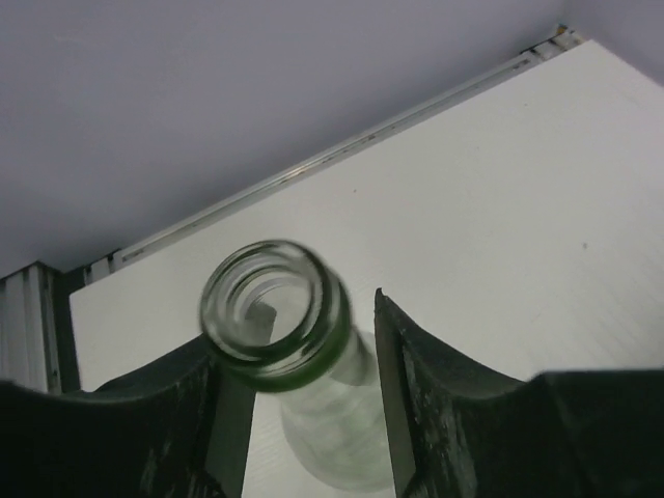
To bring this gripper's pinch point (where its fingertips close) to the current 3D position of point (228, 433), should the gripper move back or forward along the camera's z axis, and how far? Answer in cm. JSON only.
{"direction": "back", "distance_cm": 5.1}

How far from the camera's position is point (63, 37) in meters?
0.321

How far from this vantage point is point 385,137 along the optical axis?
0.496 m

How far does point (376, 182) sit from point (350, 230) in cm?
6.9

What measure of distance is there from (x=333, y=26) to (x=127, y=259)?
0.356 metres

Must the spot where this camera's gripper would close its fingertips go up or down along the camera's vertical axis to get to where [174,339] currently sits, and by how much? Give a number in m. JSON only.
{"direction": "down", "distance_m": 0.071}

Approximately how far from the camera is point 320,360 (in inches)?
3.32

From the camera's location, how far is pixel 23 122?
0.356 meters

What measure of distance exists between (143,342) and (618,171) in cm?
52.0

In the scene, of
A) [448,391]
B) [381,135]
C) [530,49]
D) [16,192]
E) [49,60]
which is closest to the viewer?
[448,391]

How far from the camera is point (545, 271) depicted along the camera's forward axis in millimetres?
379

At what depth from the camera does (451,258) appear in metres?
0.402

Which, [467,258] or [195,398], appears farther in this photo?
[467,258]

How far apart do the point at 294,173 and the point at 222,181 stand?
0.295 feet

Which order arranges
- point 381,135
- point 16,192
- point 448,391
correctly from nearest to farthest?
point 448,391 < point 16,192 < point 381,135

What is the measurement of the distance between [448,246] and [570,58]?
308 millimetres

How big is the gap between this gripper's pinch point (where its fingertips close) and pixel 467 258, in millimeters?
284

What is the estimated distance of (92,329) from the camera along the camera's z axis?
436 mm

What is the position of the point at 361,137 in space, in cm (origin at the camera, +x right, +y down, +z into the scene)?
(3.4, -14.6, 52.2)

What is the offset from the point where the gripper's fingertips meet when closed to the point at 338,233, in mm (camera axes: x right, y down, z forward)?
(10, -38, 289)

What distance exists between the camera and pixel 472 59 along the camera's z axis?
0.536 m

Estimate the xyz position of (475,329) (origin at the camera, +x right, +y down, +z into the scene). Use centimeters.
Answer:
(12.7, 7.0, 36.6)

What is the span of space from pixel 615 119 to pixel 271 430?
1.584 feet

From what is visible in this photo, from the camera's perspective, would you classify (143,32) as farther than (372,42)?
No

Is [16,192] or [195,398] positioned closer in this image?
[195,398]

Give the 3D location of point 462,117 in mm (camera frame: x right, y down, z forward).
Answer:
(152, -160, 485)

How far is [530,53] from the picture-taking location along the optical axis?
54.1cm
